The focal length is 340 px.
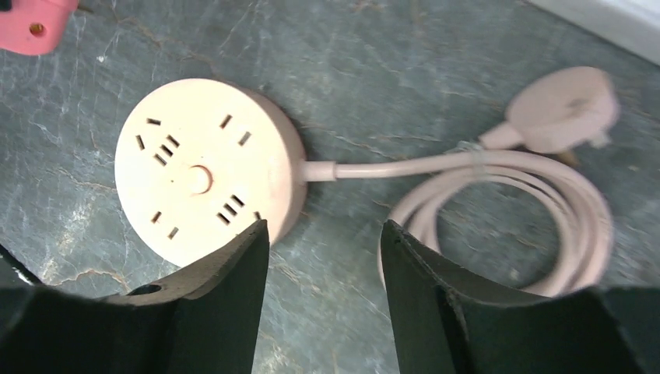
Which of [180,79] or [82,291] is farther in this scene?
[82,291]

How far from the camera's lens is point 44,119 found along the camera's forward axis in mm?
219

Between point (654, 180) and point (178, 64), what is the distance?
25.3 centimetres

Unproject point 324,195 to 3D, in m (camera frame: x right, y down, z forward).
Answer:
(-0.002, 0.004, 0.190)

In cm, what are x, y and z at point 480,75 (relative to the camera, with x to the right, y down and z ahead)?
(7.5, -5.5, 16.5)

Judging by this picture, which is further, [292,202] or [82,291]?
[82,291]

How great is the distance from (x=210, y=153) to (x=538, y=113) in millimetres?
150

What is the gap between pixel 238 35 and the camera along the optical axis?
0.18 metres

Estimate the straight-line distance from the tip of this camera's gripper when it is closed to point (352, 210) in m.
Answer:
0.04

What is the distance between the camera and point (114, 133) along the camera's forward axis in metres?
0.21

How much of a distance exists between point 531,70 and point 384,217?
102mm

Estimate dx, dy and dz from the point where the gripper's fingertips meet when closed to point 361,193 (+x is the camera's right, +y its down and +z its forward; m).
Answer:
(0.020, -0.014, 0.036)

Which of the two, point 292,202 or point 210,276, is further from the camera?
point 292,202

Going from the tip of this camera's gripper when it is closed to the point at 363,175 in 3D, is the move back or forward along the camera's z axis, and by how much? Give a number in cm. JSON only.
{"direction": "forward", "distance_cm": 1.9}

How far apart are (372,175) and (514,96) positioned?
0.08m

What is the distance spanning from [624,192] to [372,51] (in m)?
0.14

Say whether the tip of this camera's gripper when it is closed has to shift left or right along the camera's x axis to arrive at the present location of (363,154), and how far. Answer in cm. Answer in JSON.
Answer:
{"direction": "right", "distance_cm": 2.1}

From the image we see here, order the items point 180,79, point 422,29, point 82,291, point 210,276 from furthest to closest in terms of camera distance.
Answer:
1. point 82,291
2. point 180,79
3. point 422,29
4. point 210,276

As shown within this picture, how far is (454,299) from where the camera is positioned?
0.07m

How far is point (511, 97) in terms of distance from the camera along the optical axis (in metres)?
0.16

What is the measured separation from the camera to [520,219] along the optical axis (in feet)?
0.56

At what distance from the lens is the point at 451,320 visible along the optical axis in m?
0.07

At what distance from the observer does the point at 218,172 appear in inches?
6.64

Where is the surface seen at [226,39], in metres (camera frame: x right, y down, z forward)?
(-0.057, -0.083, 0.187)

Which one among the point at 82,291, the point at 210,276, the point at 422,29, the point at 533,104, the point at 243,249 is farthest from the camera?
the point at 82,291

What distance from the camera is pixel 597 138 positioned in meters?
0.15
